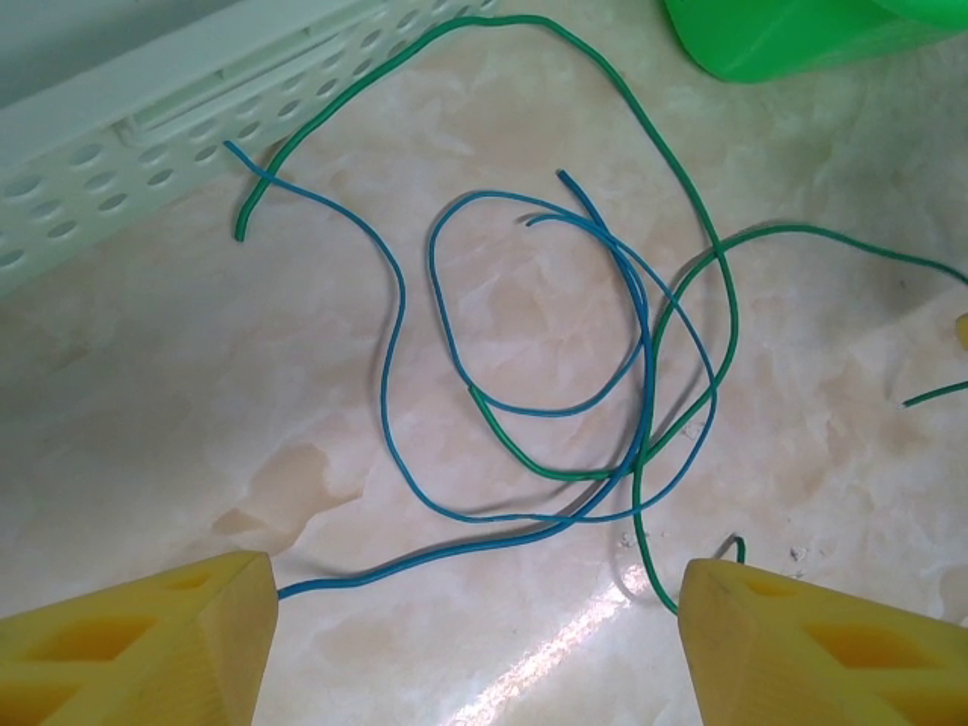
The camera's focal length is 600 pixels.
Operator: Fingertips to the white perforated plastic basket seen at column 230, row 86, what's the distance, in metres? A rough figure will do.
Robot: Distance is 0.13 m.
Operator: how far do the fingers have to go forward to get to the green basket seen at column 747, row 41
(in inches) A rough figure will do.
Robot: Around 8 in forward.
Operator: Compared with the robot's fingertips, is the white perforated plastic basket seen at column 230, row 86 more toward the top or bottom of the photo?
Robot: The white perforated plastic basket seen at column 230, row 86 is nearer the top of the photo than the robot's fingertips.
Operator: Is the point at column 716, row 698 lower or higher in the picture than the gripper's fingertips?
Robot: In the picture, the point at column 716, row 698 appears lower than the gripper's fingertips.
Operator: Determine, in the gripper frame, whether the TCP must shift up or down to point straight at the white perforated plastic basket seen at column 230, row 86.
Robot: Shift up.
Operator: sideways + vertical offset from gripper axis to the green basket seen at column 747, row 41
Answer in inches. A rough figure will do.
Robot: Move 4 in right and 3 in up.
